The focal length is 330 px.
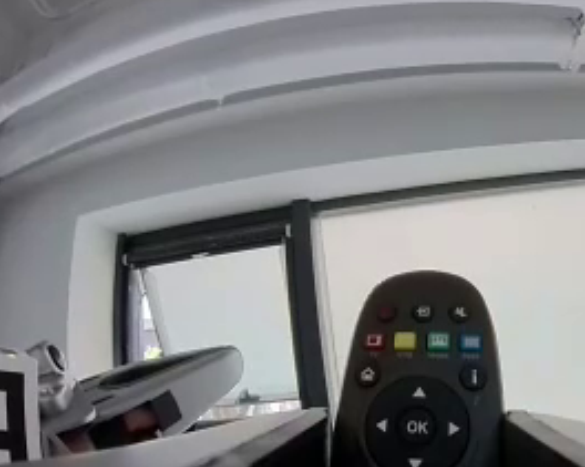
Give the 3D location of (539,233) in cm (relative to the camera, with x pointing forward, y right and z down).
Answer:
(116.3, 104.2, -1.2)

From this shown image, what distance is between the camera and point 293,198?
4.596 ft

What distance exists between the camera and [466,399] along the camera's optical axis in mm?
87

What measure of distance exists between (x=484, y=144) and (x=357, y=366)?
45.92 inches

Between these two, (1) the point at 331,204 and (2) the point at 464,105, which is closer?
(2) the point at 464,105

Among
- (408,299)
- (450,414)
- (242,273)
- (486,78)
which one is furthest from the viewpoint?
(242,273)

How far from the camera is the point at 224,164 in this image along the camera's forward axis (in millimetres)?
1280

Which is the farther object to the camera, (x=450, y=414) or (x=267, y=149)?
(x=267, y=149)

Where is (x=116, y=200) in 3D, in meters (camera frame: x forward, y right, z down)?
(1.391, -0.717, -0.134)

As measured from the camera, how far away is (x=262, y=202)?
1.435 m

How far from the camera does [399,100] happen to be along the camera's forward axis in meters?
1.169

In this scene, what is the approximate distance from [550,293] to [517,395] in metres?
0.453

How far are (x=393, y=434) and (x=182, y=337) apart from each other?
1685 millimetres

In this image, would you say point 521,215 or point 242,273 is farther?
point 242,273

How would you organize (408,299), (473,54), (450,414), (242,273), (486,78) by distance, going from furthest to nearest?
(242,273)
(486,78)
(473,54)
(408,299)
(450,414)

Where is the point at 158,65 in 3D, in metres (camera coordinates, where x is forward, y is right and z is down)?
(1.068, -0.454, -0.530)

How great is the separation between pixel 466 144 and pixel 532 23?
1.536 ft

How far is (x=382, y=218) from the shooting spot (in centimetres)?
140.1

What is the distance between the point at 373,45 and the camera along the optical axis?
0.905 metres

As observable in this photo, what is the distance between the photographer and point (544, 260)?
112.2 cm

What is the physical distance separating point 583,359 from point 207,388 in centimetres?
146.1

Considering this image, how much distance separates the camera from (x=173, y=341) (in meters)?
1.633

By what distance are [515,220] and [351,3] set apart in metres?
1.077
